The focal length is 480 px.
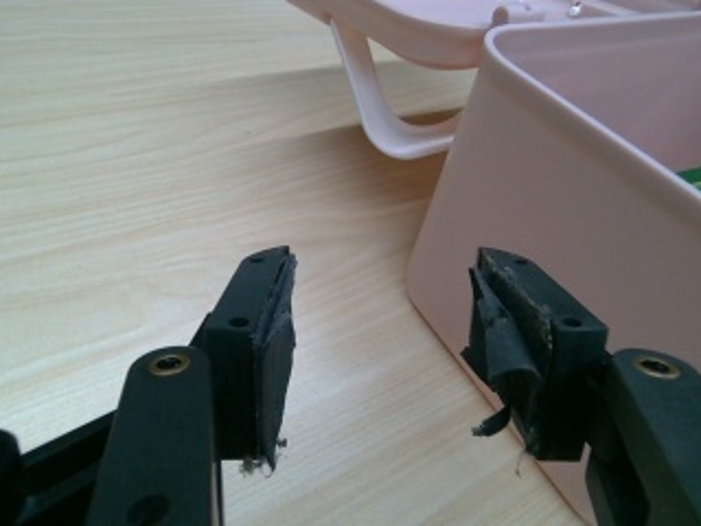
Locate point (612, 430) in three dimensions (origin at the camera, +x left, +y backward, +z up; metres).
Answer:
(-0.038, -0.070, -0.025)

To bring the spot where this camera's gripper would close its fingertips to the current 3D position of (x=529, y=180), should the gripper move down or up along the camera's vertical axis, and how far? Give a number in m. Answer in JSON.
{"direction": "up", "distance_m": 0.029}

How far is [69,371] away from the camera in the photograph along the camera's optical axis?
188 millimetres

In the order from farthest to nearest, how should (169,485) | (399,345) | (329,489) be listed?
1. (399,345)
2. (329,489)
3. (169,485)

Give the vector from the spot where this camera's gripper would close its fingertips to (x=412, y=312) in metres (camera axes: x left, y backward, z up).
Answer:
(-0.023, -0.127, -0.023)

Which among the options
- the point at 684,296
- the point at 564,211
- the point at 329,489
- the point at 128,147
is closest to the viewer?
the point at 684,296

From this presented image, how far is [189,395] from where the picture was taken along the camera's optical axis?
6.3 cm

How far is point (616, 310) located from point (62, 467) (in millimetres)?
141

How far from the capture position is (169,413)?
6.0cm

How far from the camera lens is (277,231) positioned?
0.857 ft

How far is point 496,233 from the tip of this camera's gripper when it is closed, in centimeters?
7.9

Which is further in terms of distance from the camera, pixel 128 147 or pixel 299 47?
pixel 299 47

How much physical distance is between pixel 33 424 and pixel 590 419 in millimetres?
186

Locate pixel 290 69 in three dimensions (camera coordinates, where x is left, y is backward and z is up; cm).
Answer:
(5.0, -39.1, 16.0)

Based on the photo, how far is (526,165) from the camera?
0.154 meters

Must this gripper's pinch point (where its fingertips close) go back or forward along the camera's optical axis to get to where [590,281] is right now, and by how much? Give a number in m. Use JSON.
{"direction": "forward", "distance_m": 0.034}

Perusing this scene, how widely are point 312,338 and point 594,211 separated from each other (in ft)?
0.423

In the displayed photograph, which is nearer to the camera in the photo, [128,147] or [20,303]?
[20,303]

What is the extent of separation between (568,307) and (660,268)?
0.212 feet

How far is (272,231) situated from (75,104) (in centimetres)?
17.2

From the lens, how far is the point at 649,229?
125 mm

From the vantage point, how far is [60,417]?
0.176 metres

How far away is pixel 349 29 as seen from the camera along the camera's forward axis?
231 mm

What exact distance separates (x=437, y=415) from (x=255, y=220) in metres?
0.140

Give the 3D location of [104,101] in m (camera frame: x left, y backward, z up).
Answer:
(0.166, -0.317, 0.109)

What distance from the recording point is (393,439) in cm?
19.2

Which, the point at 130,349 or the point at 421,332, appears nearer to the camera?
the point at 130,349
